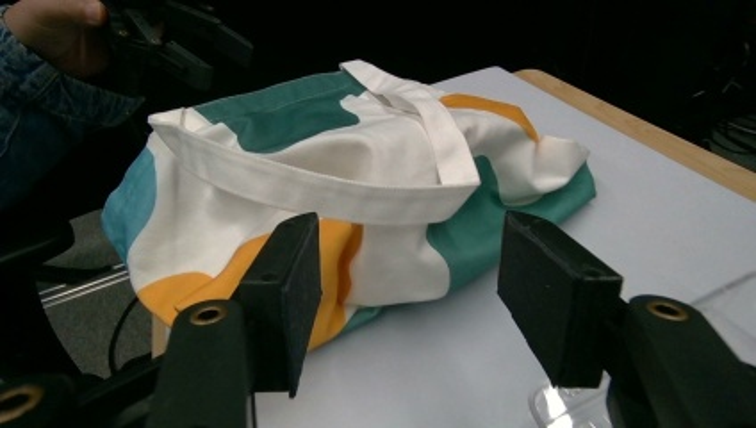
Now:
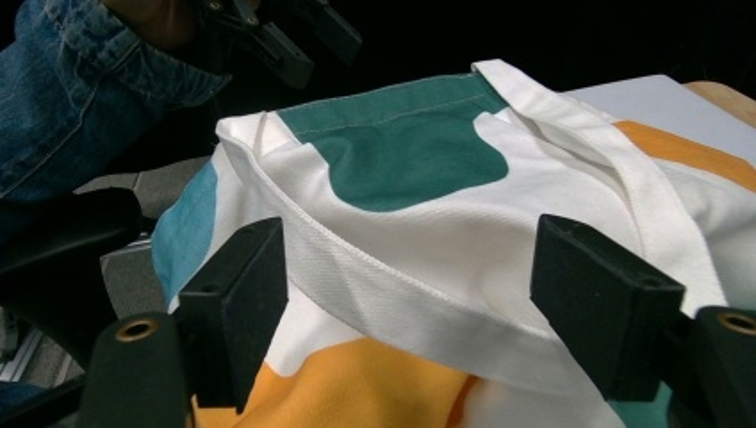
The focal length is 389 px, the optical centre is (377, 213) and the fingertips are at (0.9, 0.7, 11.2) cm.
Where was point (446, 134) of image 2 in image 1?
[320, 109]
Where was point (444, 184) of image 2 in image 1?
[314, 131]
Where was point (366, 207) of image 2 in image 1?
[265, 151]
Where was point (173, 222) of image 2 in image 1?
[121, 197]
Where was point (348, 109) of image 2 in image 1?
[249, 102]
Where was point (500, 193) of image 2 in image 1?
[348, 129]
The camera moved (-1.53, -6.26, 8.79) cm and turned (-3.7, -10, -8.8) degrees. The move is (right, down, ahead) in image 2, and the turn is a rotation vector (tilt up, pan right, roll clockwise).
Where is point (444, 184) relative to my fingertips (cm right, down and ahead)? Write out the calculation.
Same point in image 1: (314, 131)
Lens distortion: small
Without the rotation = (314, 131) rotated by (3.7, 10, 8.8) degrees = (397, 102)
Shift in y = 102 - 184 = -82 px
Pixels from centre = 102 - 213 = -111 px
Depth = (focal length * move down - pixels from centre * move ahead) / shift = (389 * (-6.26) - (-111) * 8.79) / (-82) = (-2435.14 - (-975.69)) / (-82) = -1459.45 / (-82) = 17.8 cm
Right of the camera = (x - centre x) * depth / focal length = (444 - 377) * 17.8 / 389 = 3.1 cm
Down from the camera = (y - centre y) * depth / focal length = (184 - 213) * 17.8 / 389 = -1.3 cm
From the fingertips = (right, down, depth) - fingertips = (3.1, -1.3, 17.8) - (0.9, 0.7, 11.2) = (2.2, -2.0, 6.6) cm
Between the fingers? no
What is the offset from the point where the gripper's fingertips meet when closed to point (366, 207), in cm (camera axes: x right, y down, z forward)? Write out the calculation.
Same point in image 1: (265, 151)
Lens distortion: small
Without the rotation = (265, 151) rotated by (3.7, 10, 8.8) degrees = (347, 116)
Shift in y = 116 - 207 = -91 px
Pixels from centre = 116 - 213 = -97 px
Depth = (focal length * move down - pixels from centre * move ahead) / shift = (389 * (-6.26) - (-97) * 8.79) / (-91) = (-2435.14 - (-852.63)) / (-91) = -1582.51 / (-91) = 17.4 cm
Right of the camera = (x - centre x) * depth / focal length = (366 - 377) * 17.4 / 389 = -0.5 cm
Down from the camera = (y - centre y) * depth / focal length = (207 - 213) * 17.4 / 389 = -0.3 cm
From the fingertips = (right, down, depth) - fingertips = (-0.5, -0.3, 17.4) - (0.9, 0.7, 11.2) = (-1.4, -1.0, 6.2) cm
Between the fingers? no
